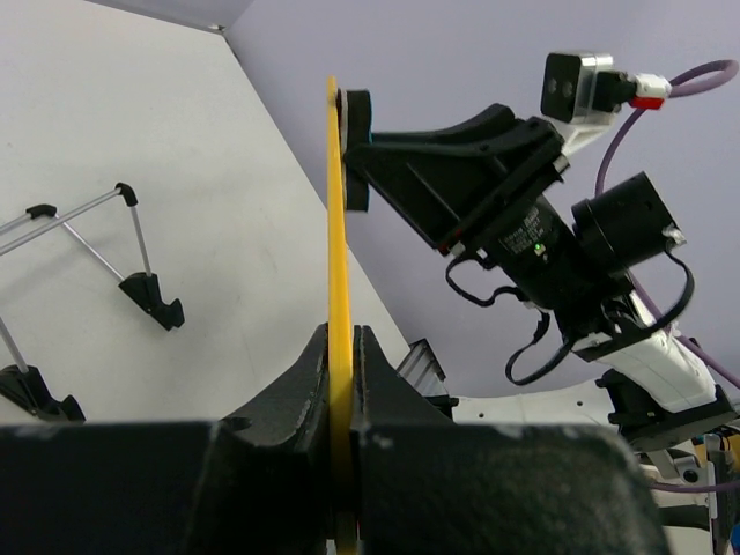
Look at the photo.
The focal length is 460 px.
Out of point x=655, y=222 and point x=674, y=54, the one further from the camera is point x=674, y=54.
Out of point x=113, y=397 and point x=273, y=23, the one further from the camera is point x=273, y=23.
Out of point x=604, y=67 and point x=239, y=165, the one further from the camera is point x=239, y=165.
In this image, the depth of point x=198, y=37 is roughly 79 cm.
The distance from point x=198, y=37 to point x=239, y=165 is 27 cm.
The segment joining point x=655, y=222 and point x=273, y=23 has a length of 82 cm.
